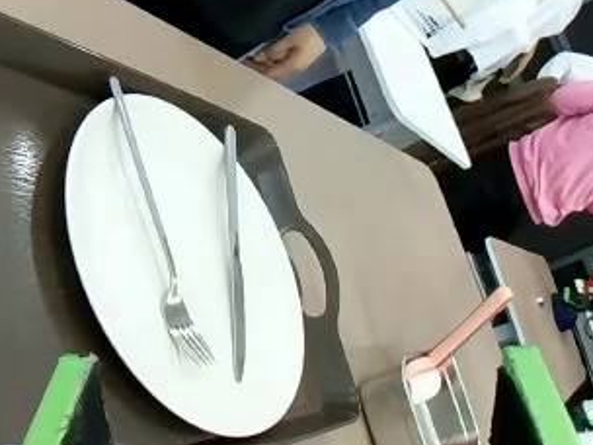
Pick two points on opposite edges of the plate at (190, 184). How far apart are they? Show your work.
True size ≈ 25.1 cm
Edge pixels: (102, 102), (266, 430)
Size in pixels = √((266 − 102)² + (430 − 102)²) = 367 px
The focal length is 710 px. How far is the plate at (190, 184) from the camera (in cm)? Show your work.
Distance = focal length × true size ÷ size in pixels = 710 × 25.1 ÷ 367 = 48.6 cm
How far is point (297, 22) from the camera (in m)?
0.784
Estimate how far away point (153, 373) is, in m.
0.402
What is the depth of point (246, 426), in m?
0.453
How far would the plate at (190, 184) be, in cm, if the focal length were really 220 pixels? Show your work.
Distance = focal length × true size ÷ size in pixels = 220 × 25.1 ÷ 367 = 15.0 cm
